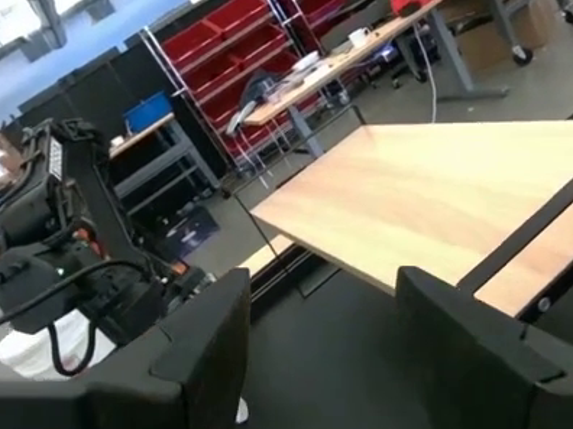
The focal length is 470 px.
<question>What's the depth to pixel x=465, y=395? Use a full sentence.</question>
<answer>In camera coordinates, pixel x=465, y=395 has a depth of 76mm.</answer>
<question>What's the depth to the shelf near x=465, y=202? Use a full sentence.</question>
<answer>In camera coordinates, the shelf near x=465, y=202 has a depth of 343mm.</answer>
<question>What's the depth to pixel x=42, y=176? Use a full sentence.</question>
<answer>In camera coordinates, pixel x=42, y=176 has a depth of 509mm.</answer>
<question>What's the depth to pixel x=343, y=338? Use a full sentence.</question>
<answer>In camera coordinates, pixel x=343, y=338 has a depth of 530mm.</answer>
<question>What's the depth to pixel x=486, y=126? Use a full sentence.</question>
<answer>In camera coordinates, pixel x=486, y=126 has a depth of 430mm.</answer>
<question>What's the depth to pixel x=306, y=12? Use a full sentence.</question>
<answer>In camera coordinates, pixel x=306, y=12 has a depth of 4463mm.</answer>
